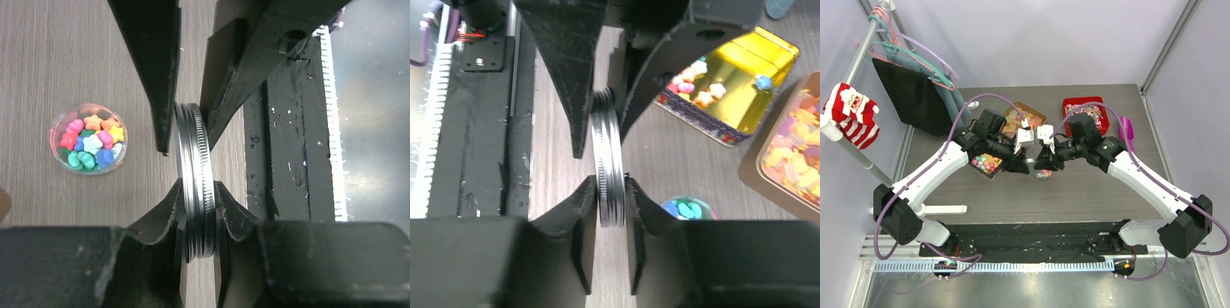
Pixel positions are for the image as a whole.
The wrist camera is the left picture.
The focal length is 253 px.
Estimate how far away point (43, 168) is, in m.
0.321
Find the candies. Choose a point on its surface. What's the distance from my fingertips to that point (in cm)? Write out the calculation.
Where the fingertips would meet: at (199, 186), depth: about 14.9 cm
Candies: at (89, 142), depth: about 29.3 cm
Ahead = object depth - fingertip depth = 29.3 - 14.9 = 14.4 cm
Right of the fingertips: about -13.2 cm
Down from the fingertips: about -3.3 cm
Distance = sqrt(ahead^2 + right^2 + down^2) = sqrt(14.4^2 + (-13.2)^2 + (-3.3)^2) = 19.8 cm
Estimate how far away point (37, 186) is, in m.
0.316
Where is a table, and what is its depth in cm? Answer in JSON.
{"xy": [64, 51], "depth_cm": 34.7}
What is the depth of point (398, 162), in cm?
44.1
